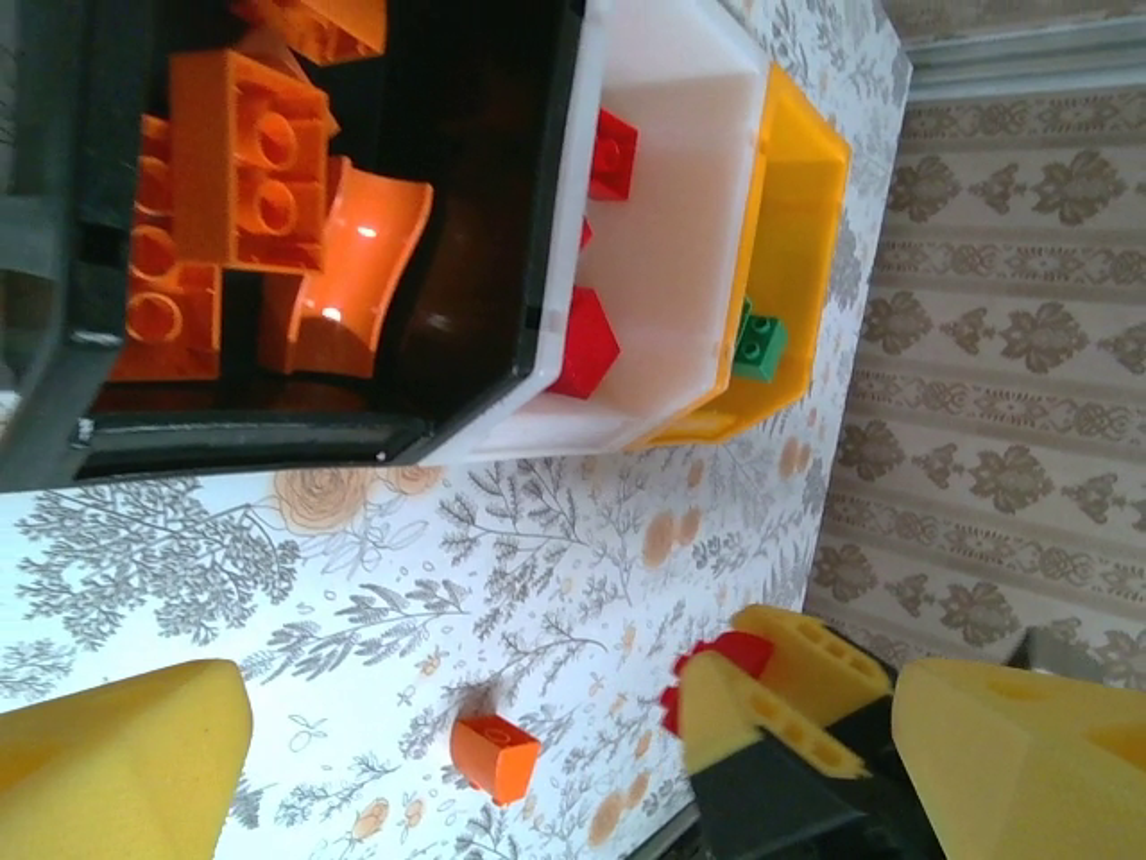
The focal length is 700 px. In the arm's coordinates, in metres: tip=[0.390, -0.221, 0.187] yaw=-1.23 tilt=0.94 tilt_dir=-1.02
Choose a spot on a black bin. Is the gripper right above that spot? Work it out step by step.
Black bin: at (468, 215)
Where the gripper would land: (153, 484)
Offset right in the image ≈ 0.100 m
Offset up in the image ≈ 0.063 m
Image right, in the arm's axes = (cos(yaw), sin(yaw)) = (cos(-1.23), sin(-1.23)) = (0.334, -0.942)
Image up, in the arm's axes = (-sin(yaw), cos(yaw)) = (0.942, 0.334)
Move = offset right × image right + offset up × image up = 0.100 × (0.334, -0.942) + 0.063 × (0.942, 0.334) = (0.093, -0.073) m
Target = tip + move = (0.390, -0.221) + (0.093, -0.073) = (0.483, -0.294) m
Length of the move = √(0.093² + (-0.073)²) = 0.118 m
Lined up (within 0.02 m)? 0.118 ≥ 0.02, so no
